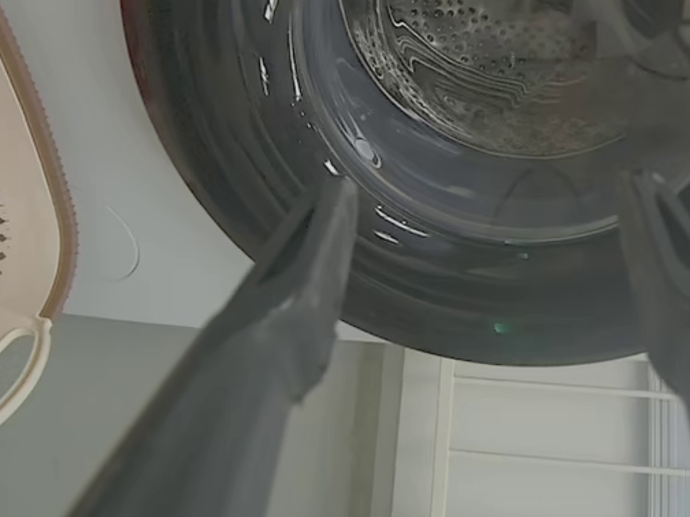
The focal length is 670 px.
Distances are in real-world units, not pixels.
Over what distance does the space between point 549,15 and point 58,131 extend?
0.402 metres

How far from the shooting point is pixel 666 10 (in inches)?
15.55

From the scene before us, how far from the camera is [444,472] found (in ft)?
6.422

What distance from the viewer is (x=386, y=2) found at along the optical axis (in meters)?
0.477

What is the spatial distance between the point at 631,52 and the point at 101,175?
0.440 m

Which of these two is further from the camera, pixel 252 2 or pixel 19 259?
pixel 19 259

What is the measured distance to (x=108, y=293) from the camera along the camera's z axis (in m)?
0.715

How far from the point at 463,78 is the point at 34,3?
0.312 meters

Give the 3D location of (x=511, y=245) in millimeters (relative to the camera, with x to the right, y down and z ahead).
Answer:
(124, -8, 505)

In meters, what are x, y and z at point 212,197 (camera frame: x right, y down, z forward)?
(-0.093, -0.045, 0.513)

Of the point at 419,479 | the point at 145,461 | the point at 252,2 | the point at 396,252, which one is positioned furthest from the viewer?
the point at 419,479

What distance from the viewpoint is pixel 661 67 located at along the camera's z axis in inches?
16.57

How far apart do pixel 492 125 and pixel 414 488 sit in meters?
1.650

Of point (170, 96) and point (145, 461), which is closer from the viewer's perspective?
point (145, 461)

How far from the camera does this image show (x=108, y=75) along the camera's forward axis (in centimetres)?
54.0

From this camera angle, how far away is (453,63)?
0.492 meters

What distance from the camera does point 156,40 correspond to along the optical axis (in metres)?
0.452

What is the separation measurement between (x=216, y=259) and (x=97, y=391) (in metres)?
0.324

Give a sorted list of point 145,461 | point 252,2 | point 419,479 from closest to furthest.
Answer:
point 145,461
point 252,2
point 419,479

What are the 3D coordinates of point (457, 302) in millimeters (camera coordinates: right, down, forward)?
(86, 35, 524)

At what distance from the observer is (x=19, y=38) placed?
0.541 m

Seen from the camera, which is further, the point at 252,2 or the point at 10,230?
the point at 10,230

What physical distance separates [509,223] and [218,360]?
0.452 meters
